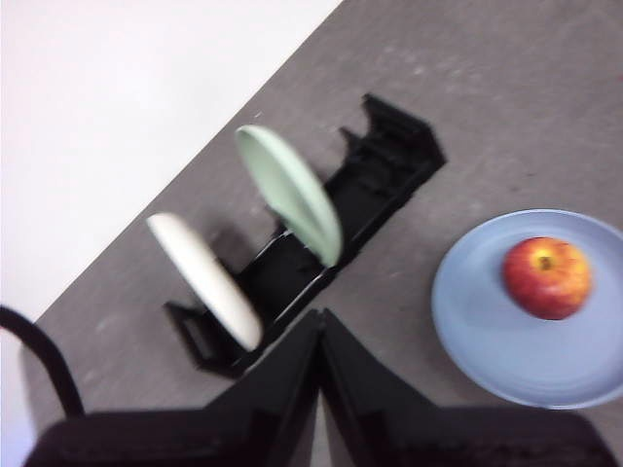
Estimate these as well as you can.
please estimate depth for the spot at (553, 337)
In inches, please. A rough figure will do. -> 17
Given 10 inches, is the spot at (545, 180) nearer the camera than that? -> No.
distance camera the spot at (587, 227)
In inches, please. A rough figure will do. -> 17
